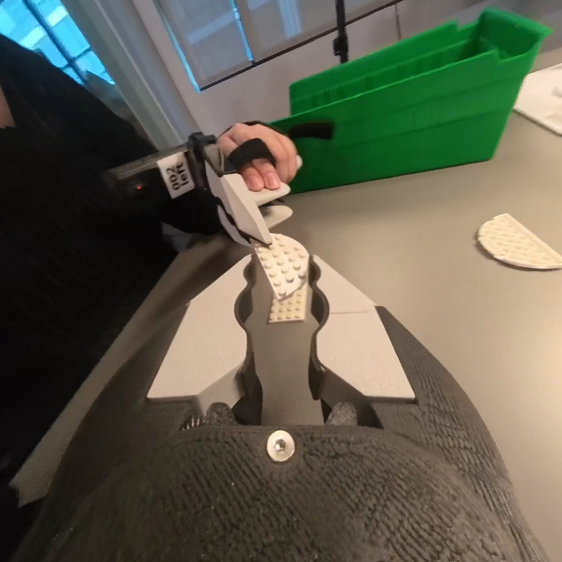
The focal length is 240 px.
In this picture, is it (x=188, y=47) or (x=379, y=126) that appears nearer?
(x=379, y=126)

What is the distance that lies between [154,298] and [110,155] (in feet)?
0.694

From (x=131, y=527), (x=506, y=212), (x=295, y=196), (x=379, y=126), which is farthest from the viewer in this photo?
(x=295, y=196)

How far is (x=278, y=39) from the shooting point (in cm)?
215.1

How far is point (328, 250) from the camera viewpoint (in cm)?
25.9

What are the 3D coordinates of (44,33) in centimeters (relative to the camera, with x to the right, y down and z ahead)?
(-237.7, -249.0, 241.9)

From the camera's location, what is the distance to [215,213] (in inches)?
13.63

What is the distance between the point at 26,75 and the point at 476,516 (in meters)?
0.480

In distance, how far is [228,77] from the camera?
243.8cm

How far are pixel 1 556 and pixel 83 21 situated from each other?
3.414 meters

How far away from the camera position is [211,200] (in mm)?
243

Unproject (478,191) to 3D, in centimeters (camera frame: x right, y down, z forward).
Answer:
(20.0, -9.1, 24.1)

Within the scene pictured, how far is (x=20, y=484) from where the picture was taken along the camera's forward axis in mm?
198

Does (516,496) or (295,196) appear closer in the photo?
(516,496)

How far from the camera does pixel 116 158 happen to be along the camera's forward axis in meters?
0.339

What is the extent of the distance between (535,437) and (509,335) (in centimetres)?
5.7

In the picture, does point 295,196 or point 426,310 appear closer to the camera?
point 426,310

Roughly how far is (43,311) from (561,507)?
38.0 cm

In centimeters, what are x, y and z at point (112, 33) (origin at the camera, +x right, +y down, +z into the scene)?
(-145.6, -214.9, 207.9)

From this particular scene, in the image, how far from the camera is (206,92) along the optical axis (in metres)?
2.606

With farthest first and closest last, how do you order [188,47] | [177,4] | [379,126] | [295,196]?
[188,47] → [177,4] → [295,196] → [379,126]

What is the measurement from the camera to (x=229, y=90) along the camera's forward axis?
252.7 centimetres

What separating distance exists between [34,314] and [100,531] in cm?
27.7
